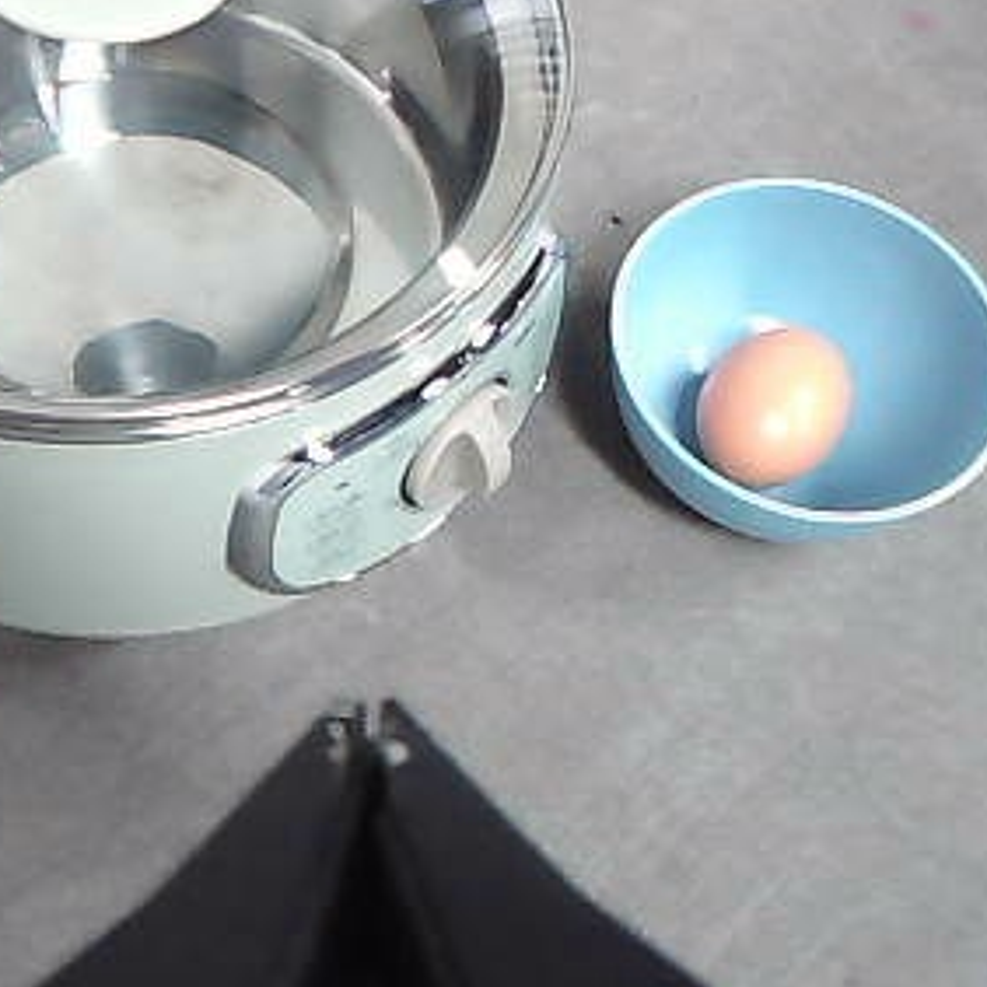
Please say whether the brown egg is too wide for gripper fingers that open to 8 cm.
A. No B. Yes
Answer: A
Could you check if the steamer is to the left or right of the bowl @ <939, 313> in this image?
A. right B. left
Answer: B
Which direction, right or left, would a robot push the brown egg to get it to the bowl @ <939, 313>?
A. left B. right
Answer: B
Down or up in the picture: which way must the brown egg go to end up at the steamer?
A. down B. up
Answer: B
